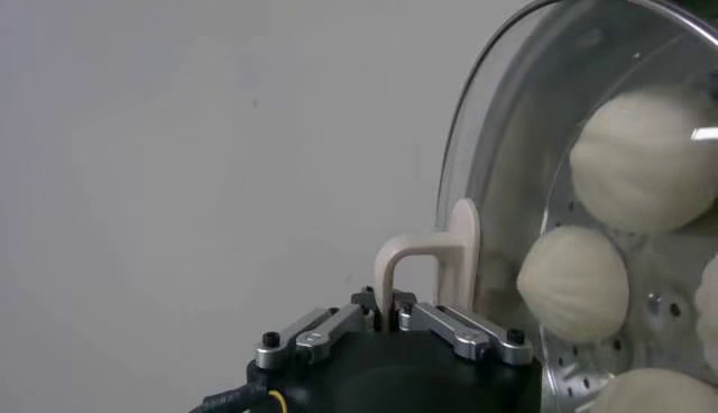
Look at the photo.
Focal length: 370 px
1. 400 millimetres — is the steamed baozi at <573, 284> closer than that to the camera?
Yes
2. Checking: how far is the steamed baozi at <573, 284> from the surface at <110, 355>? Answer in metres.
0.579 metres
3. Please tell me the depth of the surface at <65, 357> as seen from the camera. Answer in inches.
19.9 inches
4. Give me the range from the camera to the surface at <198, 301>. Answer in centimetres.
50.5 centimetres
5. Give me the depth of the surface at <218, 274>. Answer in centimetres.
50.2 centimetres
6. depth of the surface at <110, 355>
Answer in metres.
0.508 metres
